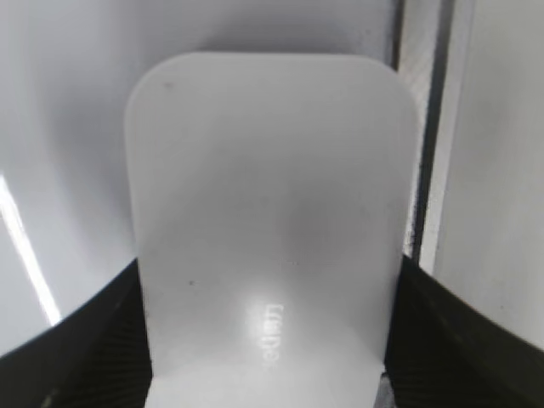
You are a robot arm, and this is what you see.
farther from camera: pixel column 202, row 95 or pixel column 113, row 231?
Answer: pixel column 113, row 231
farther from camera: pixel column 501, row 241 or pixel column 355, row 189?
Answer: pixel column 501, row 241
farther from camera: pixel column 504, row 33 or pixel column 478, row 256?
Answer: pixel column 478, row 256
